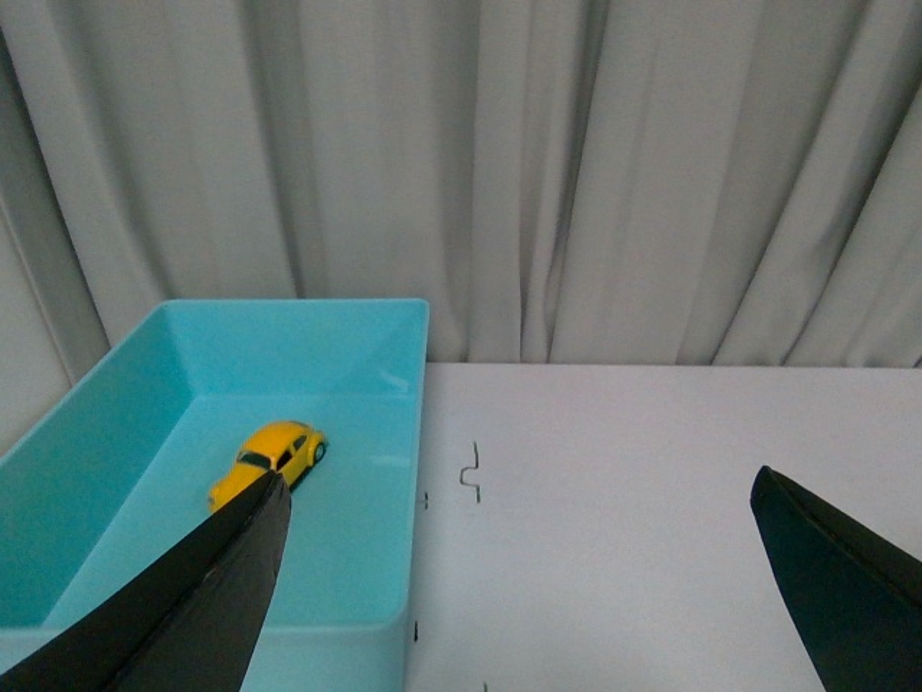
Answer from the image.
Left or right: where is the yellow beetle toy at (275, 456) relative to the jaws?
(A) right (B) left

B

Report the distance the yellow beetle toy at (275, 456) lies ahead of the fingertips along the gripper's heading.
(A) 15 inches (B) 9 inches (C) 25 inches

B

